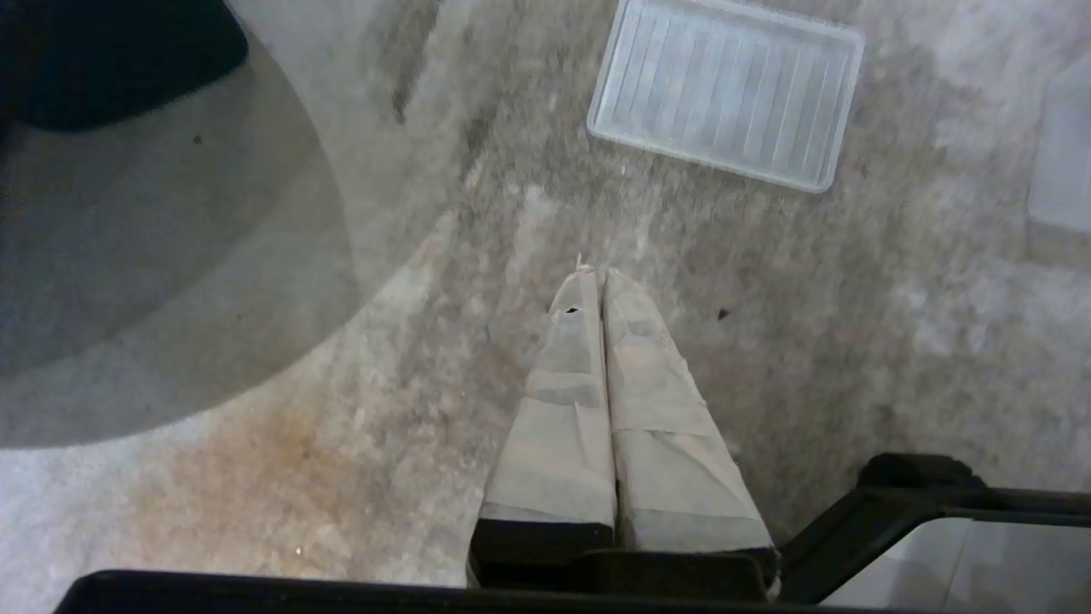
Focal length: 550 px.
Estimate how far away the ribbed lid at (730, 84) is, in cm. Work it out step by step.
Actual size ≈ 27.4 cm
Edge pixels: (604, 53), (848, 114)
Size in pixels = sqrt((848 - 604)^2 + (114 - 53)^2) = 252 px
Depth = focal length * actual size / size in pixels = 550 * 27.4 / 252 = 59.8 cm
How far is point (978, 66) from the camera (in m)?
0.602
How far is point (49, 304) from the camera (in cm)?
61.6
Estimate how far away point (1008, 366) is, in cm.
58.1
